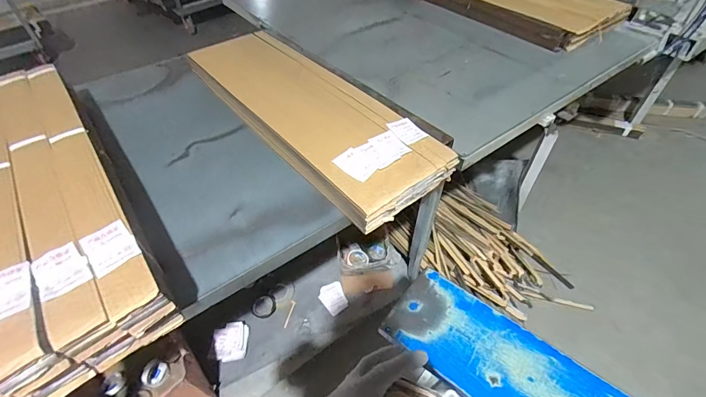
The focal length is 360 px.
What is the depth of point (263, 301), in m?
1.462
